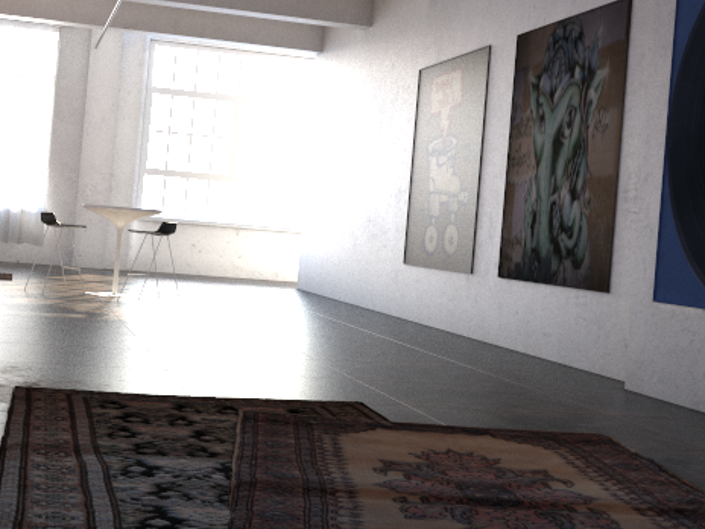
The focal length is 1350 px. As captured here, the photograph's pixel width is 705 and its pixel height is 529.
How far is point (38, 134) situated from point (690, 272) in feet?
50.0

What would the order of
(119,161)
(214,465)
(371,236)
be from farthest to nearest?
(119,161) → (371,236) → (214,465)

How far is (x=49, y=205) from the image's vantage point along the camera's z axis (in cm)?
2139

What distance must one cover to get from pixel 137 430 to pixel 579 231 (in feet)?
18.0

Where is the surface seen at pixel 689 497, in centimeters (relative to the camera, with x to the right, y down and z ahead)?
(115, 79, 457)

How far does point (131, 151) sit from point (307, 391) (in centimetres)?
1510

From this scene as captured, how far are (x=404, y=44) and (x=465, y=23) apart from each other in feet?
7.12

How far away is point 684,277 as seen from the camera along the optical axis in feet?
25.9

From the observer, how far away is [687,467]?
217 inches

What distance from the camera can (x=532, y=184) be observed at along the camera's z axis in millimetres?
11029

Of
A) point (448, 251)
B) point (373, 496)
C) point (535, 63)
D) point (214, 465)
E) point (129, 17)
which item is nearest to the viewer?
point (373, 496)

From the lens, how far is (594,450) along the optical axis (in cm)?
559

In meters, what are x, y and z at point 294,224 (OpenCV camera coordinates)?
(-0.98, -0.68, 22.62)

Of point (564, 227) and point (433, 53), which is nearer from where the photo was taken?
point (564, 227)

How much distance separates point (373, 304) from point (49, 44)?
27.8ft

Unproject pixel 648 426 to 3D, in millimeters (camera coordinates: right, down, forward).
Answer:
(1492, 815, 6763)

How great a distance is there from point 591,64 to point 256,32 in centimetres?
997

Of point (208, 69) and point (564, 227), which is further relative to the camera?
point (208, 69)

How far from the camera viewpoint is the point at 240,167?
73.4ft

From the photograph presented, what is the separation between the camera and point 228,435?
5316 mm

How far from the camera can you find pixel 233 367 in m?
8.07

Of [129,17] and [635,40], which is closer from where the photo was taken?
[635,40]

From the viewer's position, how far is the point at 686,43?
8.09m
